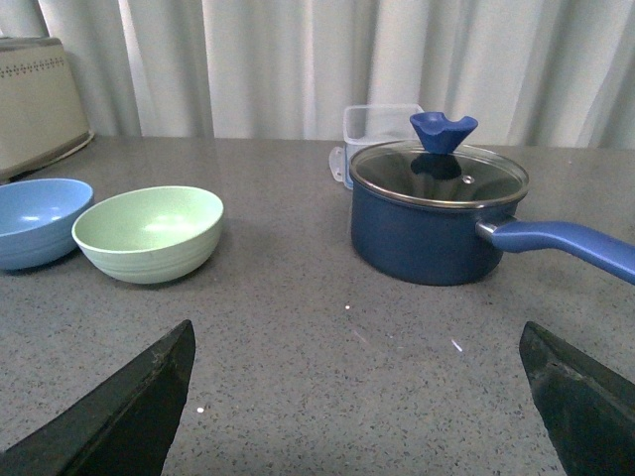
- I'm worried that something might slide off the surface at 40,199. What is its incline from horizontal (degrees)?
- 66 degrees.
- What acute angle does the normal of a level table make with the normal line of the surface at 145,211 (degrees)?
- 69 degrees.
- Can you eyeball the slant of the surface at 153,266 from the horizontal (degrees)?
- 76 degrees.
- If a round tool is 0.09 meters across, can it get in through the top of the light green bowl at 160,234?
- Yes.
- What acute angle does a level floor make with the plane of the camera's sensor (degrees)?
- 60 degrees.
